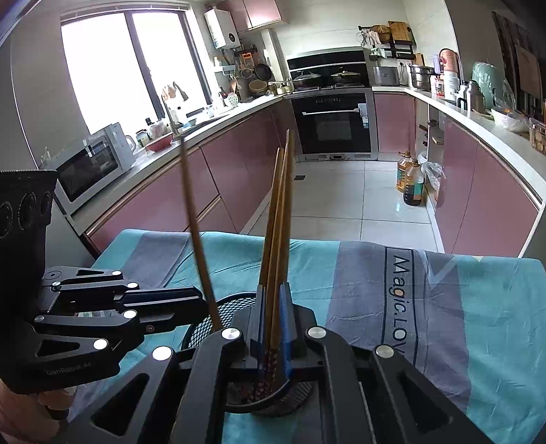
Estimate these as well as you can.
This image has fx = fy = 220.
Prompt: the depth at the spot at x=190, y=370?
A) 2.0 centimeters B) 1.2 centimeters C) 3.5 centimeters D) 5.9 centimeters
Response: D)

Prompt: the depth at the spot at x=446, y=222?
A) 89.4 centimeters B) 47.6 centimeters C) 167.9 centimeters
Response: A)

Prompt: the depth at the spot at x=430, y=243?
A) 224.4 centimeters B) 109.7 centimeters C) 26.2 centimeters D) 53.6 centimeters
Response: B)

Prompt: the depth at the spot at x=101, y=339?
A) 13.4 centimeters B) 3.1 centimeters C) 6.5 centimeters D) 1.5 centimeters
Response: C)

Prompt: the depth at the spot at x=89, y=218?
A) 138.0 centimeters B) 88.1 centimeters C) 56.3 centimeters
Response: C)

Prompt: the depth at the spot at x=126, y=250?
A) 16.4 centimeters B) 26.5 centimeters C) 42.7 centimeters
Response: C)

